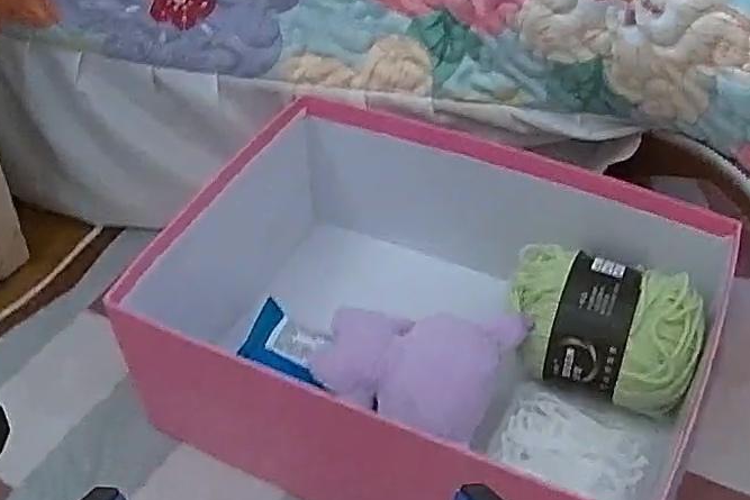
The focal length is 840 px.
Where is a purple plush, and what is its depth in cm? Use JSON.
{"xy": [424, 375], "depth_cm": 43.4}
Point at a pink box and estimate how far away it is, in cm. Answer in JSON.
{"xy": [343, 208], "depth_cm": 57.6}
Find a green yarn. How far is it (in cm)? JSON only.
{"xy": [661, 354], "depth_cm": 41.4}
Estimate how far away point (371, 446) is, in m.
0.369
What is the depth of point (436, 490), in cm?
36.6
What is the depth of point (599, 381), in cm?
43.7
